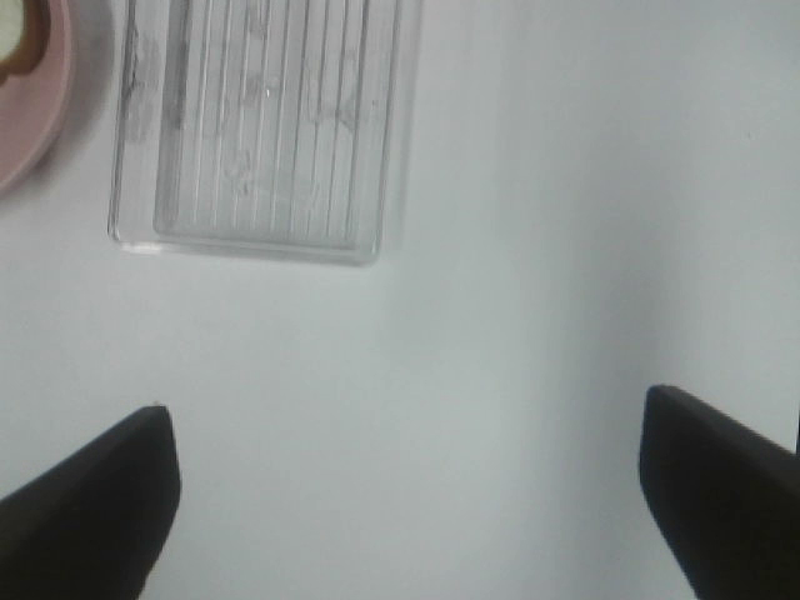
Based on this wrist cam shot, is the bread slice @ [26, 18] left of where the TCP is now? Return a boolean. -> true
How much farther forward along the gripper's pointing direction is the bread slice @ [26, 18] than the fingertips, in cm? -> Approx. 25.1 cm.
